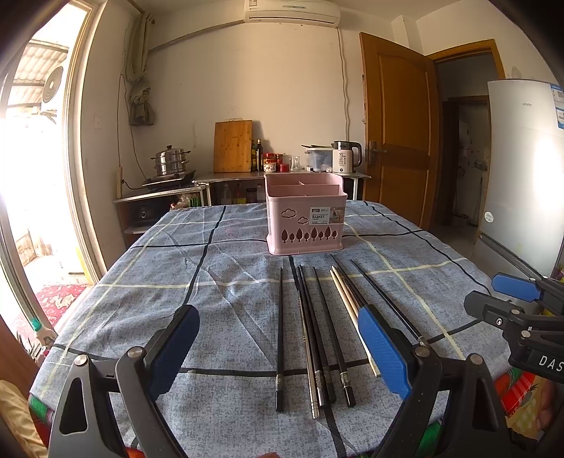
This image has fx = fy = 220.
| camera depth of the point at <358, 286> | 12.0 in |
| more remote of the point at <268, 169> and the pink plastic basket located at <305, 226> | the point at <268, 169> |
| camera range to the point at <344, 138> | 65.9 in |
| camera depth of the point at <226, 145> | 62.0 in |
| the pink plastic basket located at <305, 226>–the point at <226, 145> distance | 58.7 in |
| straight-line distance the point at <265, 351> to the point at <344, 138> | 74.9 in |
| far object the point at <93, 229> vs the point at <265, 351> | the point at <93, 229> |
